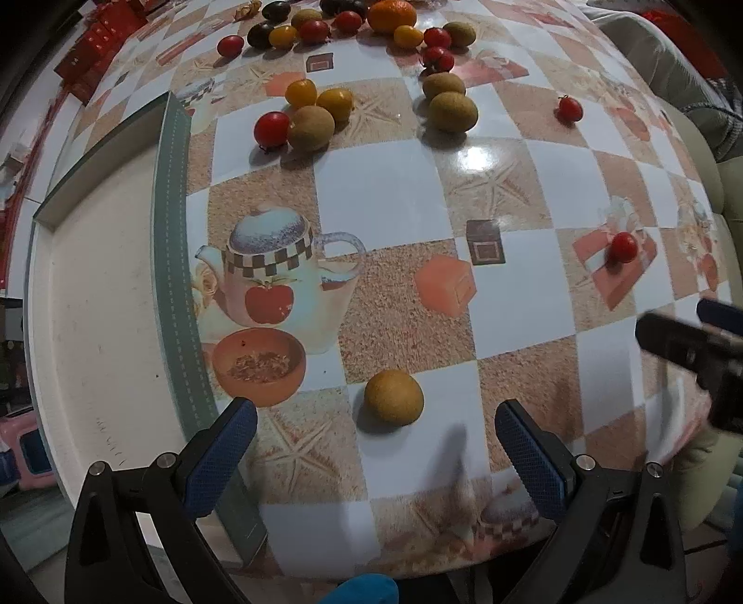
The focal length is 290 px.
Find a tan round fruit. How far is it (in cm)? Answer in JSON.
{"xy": [393, 395], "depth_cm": 11.5}
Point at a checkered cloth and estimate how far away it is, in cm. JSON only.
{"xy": [352, 498], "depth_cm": 13.1}
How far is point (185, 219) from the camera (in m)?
0.14
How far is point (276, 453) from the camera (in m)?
0.14
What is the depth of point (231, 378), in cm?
13.7
